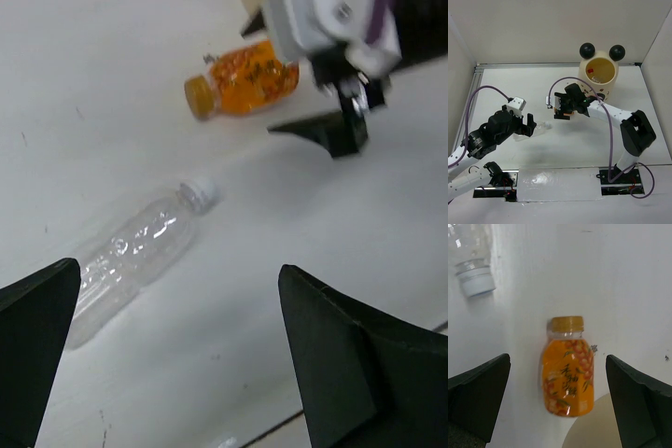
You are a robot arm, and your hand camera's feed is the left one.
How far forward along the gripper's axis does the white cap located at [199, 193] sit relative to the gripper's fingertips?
6.5 in.
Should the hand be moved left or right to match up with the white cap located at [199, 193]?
Right.
